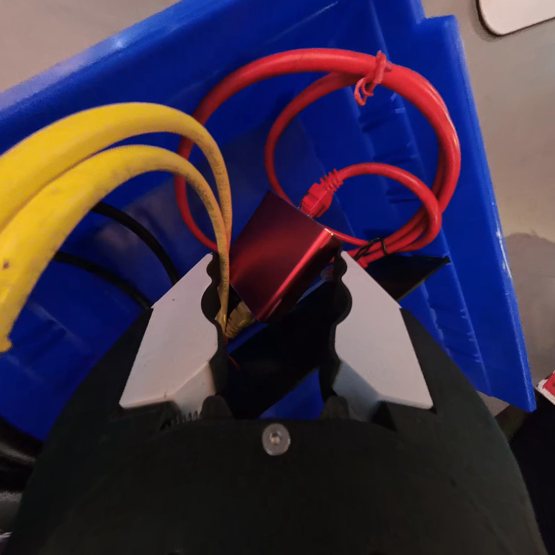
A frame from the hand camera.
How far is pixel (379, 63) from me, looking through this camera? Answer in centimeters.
I'd estimate 8.6 centimeters.
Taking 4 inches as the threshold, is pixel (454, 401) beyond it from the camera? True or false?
false
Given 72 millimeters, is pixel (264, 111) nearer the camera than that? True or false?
false
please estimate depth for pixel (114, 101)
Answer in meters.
0.080 meters.
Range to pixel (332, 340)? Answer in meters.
I'd estimate 0.076 meters.
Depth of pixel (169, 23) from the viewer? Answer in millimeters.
It's about 69 millimeters away.
